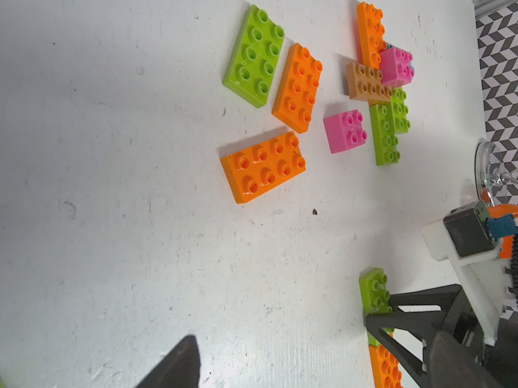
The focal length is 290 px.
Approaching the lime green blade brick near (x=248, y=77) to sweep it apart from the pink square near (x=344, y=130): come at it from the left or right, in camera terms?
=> right
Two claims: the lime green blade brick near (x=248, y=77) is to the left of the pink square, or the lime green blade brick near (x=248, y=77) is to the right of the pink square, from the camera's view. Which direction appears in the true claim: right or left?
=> left
